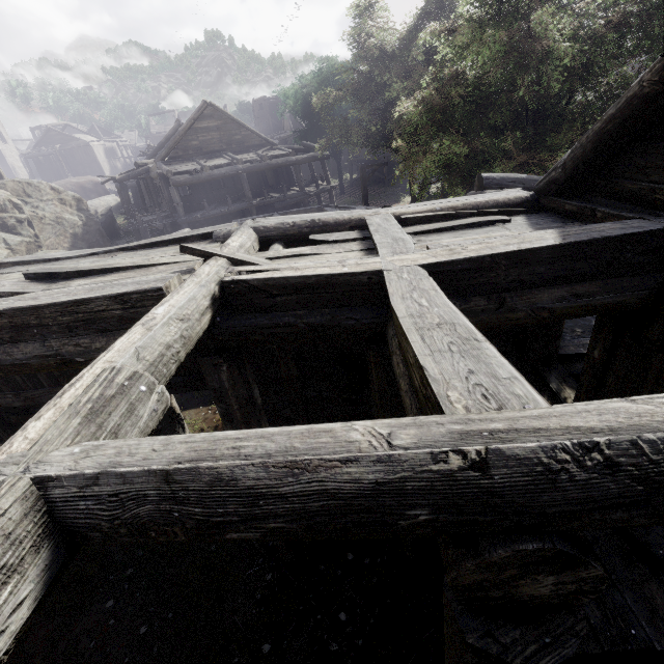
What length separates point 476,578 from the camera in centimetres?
125

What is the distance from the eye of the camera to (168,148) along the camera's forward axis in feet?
69.9

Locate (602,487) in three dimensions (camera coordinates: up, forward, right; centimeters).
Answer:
(-47, 102, 83)

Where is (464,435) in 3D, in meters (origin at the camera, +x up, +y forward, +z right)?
(-0.35, 1.14, 0.45)

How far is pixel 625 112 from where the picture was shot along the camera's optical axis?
10.3ft

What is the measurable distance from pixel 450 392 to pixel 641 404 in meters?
0.63

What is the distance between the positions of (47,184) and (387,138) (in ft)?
73.9

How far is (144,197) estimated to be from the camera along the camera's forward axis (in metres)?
32.8

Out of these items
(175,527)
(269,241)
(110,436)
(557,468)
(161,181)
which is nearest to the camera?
(557,468)

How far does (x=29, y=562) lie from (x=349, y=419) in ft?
22.3

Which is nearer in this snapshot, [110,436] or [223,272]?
[110,436]

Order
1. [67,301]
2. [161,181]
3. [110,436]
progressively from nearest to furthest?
[110,436] < [67,301] < [161,181]

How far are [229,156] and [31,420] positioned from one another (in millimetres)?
24662

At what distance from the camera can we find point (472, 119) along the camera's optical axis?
12.5 meters

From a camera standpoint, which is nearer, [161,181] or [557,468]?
[557,468]

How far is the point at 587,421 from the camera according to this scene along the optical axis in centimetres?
111

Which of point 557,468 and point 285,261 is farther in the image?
point 285,261

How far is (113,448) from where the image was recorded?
1375 mm

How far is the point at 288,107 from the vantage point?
32406 mm

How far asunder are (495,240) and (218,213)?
21579mm

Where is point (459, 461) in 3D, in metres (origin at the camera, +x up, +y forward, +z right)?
(-0.42, 1.09, 0.42)

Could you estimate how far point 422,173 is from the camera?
10.2 metres

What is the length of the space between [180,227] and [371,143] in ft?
45.3
